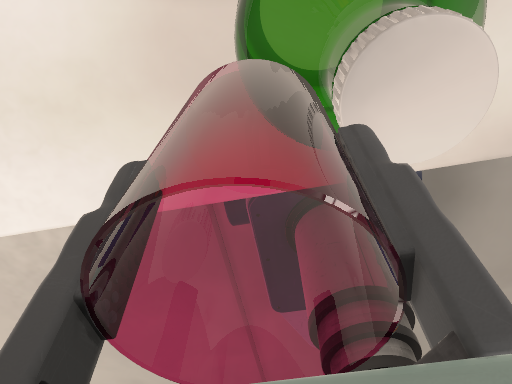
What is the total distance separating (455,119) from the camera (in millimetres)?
172

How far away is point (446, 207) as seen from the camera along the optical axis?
3.479 feet

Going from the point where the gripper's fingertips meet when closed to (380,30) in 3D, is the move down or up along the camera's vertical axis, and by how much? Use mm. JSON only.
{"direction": "up", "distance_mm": 53}

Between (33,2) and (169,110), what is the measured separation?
0.17 meters

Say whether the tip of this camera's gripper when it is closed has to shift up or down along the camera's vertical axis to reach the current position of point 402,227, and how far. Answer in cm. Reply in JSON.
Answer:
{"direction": "down", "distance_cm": 2.1}

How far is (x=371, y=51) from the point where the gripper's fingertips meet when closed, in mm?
71

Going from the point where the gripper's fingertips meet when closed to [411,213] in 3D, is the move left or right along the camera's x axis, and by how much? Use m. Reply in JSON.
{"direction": "right", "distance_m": 0.038}

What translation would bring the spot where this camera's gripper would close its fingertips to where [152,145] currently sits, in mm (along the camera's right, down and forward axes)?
(-126, -45, 330)

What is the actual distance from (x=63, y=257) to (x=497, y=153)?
0.54 meters

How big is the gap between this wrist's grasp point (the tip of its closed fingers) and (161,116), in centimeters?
33.6

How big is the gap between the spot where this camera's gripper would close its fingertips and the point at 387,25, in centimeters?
8.2

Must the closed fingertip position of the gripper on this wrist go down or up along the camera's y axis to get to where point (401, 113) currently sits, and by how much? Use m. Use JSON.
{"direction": "up", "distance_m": 0.023}

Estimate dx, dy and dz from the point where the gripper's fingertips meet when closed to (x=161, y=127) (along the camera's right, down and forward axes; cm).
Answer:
(-11.1, -6.5, 31.6)

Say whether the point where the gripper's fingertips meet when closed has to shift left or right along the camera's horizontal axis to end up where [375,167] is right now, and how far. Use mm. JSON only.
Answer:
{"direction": "right", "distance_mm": 35}

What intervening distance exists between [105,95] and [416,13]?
1.209 ft

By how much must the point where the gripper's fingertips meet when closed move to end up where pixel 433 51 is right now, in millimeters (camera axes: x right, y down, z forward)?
(78, -45, 20)

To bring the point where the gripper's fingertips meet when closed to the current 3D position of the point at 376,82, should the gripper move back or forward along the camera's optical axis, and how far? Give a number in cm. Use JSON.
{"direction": "forward", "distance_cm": 2.7}

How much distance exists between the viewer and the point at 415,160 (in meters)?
0.18

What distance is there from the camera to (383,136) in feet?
0.58

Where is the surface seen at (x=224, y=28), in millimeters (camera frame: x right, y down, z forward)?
(-33, -172, 389)
